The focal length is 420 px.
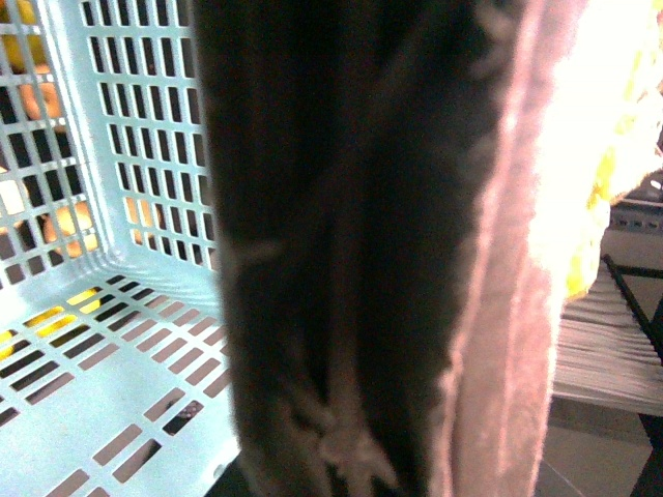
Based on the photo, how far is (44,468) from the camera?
0.658ft

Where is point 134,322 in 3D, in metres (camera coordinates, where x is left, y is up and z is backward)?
(0.137, -0.048, -0.286)

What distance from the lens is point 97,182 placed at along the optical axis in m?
0.307

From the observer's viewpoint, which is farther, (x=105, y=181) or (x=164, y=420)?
(x=105, y=181)

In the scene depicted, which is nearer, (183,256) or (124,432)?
(124,432)

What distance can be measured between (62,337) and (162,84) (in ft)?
0.587

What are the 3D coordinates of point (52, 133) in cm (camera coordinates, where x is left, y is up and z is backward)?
(18.7, 8.2, -27.5)

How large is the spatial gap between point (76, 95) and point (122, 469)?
23.8 centimetres

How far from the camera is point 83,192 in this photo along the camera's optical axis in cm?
30.1

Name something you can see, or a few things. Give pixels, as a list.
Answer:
- blurred brown handle (341, 249)

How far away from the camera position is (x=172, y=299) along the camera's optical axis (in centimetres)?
30.7

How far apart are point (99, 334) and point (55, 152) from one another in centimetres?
12.9

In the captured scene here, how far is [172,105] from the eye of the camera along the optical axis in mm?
273

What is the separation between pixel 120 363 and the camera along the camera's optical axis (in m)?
0.256

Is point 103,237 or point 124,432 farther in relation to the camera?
point 103,237

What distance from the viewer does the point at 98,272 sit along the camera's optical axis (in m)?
0.326

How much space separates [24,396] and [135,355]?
60mm

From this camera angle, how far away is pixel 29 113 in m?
0.266
